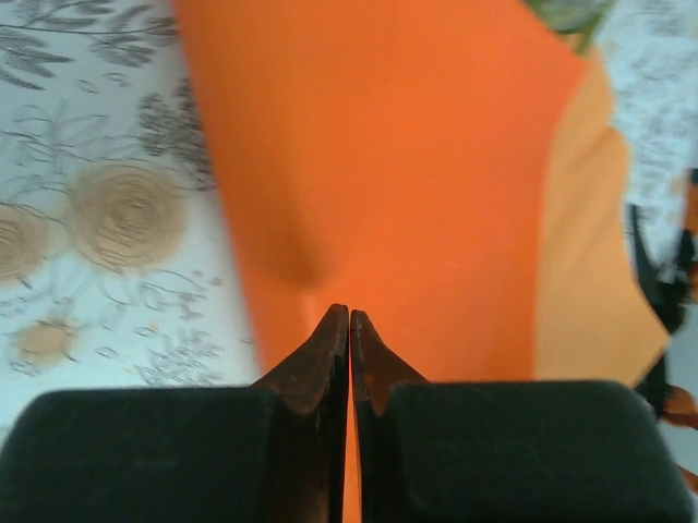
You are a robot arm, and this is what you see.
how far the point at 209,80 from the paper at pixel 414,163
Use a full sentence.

The paper at pixel 414,163 lies at a distance from the point at 209,80 of about 0.112 m.

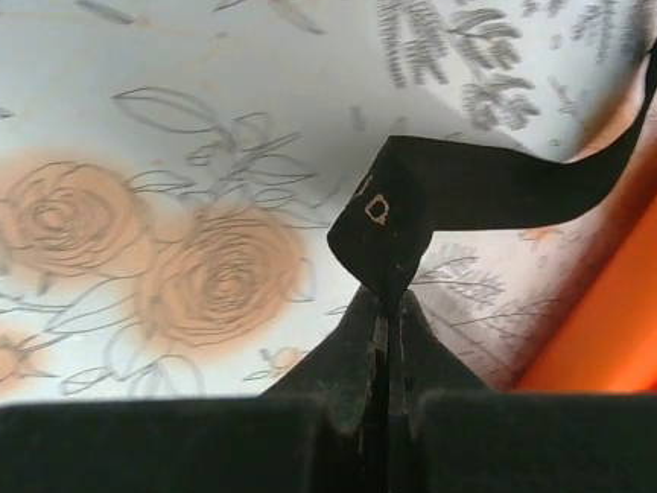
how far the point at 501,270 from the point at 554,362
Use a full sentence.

The point at 554,362 lies at a distance from the point at 501,270 of about 0.064 m.

